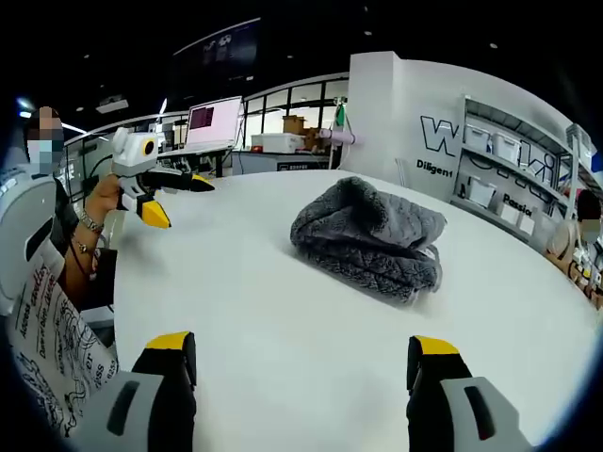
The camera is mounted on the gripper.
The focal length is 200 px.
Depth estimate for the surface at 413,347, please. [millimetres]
Approximately 81 mm.
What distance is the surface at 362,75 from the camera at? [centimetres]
Looks like 203.3 cm.
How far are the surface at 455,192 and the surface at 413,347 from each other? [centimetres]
I'd say 265.9 cm.
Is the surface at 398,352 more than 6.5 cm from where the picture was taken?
yes
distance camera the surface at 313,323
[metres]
Depth: 0.171 m.
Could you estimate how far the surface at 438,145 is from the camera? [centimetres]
It's about 190.7 cm away.
